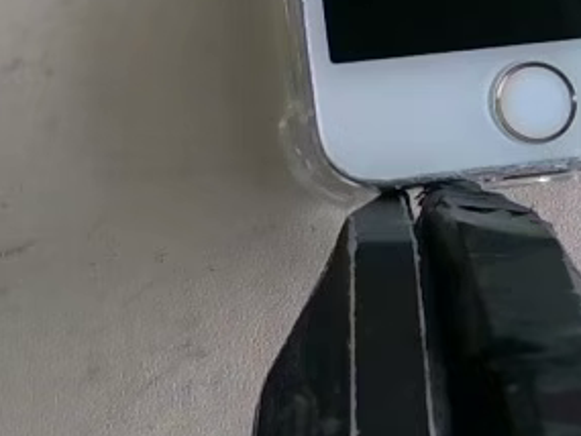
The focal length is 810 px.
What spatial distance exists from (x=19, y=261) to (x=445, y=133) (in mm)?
59

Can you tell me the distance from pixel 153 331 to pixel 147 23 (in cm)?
4.2

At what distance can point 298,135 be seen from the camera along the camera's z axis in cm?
11.0

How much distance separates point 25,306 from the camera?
0.11 meters

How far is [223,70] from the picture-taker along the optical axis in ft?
0.37

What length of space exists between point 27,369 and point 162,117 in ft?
0.12

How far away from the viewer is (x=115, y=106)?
4.40 inches

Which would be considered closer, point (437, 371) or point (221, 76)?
point (437, 371)

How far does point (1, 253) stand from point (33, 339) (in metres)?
0.01

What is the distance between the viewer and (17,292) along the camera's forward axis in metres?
0.11

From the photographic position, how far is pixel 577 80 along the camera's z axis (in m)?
0.10

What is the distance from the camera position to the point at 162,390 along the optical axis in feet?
0.37

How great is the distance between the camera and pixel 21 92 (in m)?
0.11

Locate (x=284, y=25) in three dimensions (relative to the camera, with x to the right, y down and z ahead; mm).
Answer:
(-1, -27, 112)

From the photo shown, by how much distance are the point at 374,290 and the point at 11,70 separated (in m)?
0.07

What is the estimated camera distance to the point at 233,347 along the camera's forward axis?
0.11 m

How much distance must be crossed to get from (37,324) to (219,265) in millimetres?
25

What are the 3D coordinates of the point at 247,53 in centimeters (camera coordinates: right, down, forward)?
(-0.6, -2.3, 11.2)

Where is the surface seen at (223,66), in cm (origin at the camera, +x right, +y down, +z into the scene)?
(-0.9, -2.1, 11.2)

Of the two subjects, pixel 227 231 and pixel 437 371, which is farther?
pixel 227 231
